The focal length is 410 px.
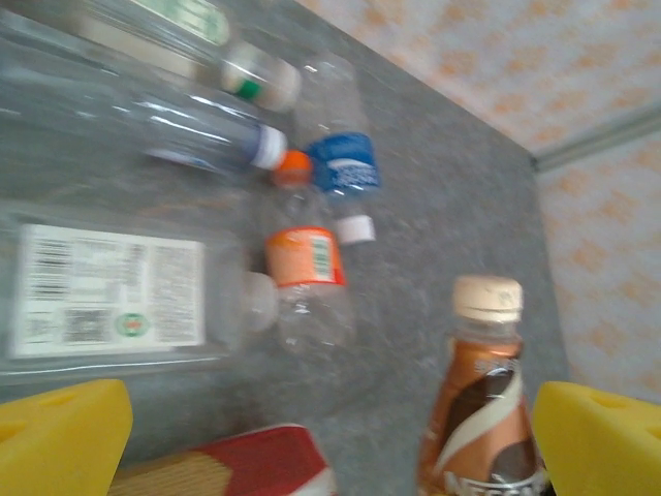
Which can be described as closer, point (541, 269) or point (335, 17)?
point (335, 17)

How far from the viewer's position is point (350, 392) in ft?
1.15

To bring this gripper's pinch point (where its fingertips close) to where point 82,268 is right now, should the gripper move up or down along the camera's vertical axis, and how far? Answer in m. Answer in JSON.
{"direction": "up", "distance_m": 0.025}

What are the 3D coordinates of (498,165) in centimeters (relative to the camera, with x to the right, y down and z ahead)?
(27.4, -13.2, 64.2)

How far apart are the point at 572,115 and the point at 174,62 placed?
658 mm

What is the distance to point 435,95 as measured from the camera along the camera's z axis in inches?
22.33

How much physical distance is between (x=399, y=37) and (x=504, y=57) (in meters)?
0.15

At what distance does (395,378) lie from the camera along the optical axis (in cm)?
38.7

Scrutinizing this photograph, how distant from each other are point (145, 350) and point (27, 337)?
2.00 inches

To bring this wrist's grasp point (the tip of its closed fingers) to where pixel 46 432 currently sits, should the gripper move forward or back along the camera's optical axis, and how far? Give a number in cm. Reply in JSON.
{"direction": "back", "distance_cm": 2.5}

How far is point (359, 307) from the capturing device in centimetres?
38.0

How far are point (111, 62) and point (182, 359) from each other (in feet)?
0.56

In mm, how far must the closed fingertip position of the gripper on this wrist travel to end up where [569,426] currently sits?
49

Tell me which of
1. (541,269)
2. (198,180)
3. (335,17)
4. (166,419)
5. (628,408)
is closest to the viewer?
(628,408)

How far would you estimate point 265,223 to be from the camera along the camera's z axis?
1.032 feet

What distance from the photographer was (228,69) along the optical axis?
300 mm

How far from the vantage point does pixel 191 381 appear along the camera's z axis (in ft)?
0.88

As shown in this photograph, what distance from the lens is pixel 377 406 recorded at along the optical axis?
365mm

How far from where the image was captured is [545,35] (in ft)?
1.66

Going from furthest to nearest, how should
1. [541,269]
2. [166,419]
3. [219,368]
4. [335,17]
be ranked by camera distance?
1. [541,269]
2. [335,17]
3. [219,368]
4. [166,419]

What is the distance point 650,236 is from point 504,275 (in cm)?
28.7

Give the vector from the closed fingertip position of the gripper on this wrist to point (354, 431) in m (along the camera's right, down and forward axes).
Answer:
(0.024, 0.120, 0.249)

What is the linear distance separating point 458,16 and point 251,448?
500 millimetres

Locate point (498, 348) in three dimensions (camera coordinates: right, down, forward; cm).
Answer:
(7.7, 4.4, 17.9)

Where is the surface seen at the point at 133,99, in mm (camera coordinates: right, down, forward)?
(-113, -88, 239)

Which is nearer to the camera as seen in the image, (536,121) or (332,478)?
(332,478)

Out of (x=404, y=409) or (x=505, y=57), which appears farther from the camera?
(x=505, y=57)
